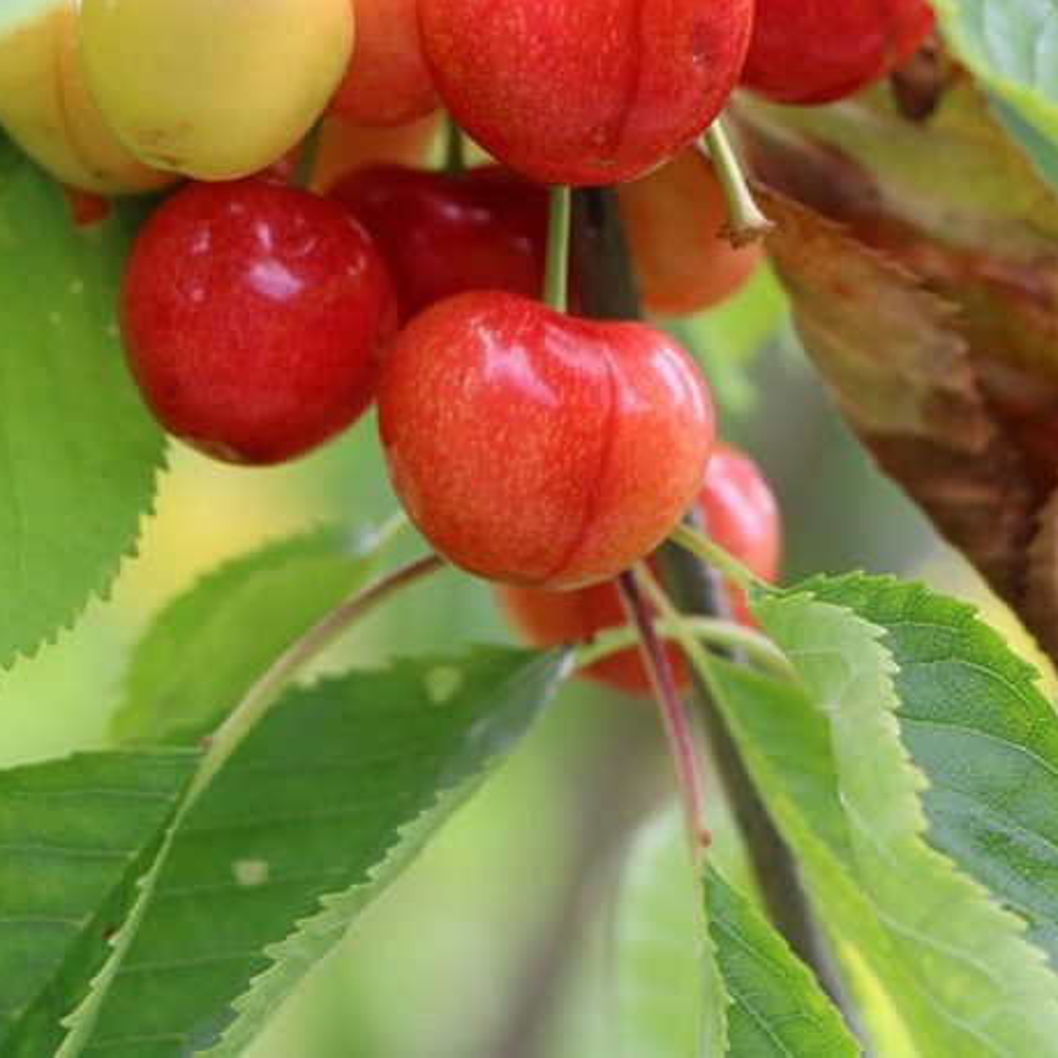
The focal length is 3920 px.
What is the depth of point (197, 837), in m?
0.30
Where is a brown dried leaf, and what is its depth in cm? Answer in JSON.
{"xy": [948, 324], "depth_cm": 29.4}
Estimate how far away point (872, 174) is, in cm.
30.3
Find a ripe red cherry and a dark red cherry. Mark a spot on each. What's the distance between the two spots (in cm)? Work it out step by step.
Ripe red cherry: pixel (539, 437), depth: about 26.2 cm
Dark red cherry: pixel (585, 19), depth: about 24.8 cm
Offset across the image: about 2.7 cm
Depth offset = 26.2 - 24.8 = 1.4 cm
Total distance = sqrt(offset across the image^2 + depth offset^2) = sqrt(2.7^2 + 1.4^2) = 3.0 cm
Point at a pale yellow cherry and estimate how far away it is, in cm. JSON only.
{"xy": [218, 33], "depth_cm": 24.6}
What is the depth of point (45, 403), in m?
0.29
